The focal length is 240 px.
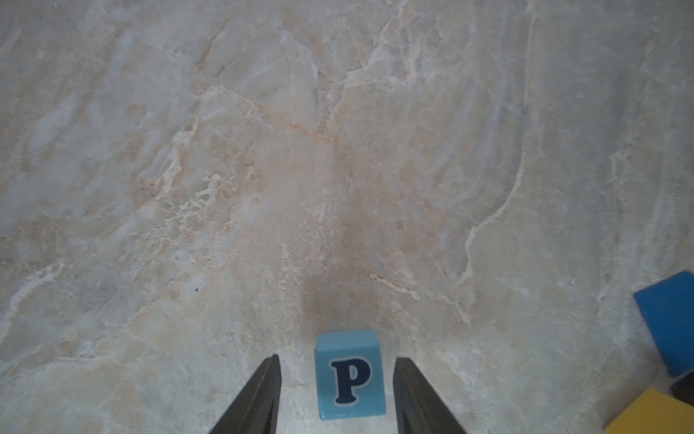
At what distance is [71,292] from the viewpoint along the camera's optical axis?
0.127 metres

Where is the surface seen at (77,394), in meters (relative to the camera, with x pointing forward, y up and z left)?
(0.124, -0.078, 0.132)

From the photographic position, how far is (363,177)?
0.128 metres

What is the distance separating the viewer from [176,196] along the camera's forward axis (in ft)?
0.424

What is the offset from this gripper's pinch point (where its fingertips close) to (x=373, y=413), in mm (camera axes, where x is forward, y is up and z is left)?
(9, -23, -16)

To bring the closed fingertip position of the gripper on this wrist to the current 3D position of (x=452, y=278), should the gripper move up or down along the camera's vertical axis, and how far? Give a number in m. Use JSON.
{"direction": "up", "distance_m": 0.027}

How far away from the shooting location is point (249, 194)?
5.06 inches

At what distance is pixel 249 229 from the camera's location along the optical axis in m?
0.127

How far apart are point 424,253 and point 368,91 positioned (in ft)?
0.281

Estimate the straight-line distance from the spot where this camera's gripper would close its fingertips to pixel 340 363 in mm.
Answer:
10

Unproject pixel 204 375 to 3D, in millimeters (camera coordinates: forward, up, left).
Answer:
(123, -69, 66)

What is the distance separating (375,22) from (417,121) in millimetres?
57

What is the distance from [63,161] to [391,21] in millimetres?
192

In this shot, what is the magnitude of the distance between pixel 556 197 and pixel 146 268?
0.216 meters

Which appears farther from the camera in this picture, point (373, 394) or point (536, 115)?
point (536, 115)

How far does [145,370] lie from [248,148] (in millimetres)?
118

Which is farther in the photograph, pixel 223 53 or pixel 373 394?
pixel 223 53

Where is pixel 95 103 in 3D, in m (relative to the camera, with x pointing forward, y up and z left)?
(0.133, 0.065, 0.131)

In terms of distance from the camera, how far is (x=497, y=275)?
0.404 ft

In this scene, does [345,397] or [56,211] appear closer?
[345,397]

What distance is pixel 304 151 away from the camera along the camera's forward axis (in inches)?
5.09

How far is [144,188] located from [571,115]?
0.229m

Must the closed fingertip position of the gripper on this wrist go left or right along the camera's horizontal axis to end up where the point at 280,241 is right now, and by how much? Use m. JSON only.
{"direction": "left", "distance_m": 0.029}

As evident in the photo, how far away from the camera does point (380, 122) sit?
0.425ft

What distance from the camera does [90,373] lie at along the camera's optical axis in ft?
0.407
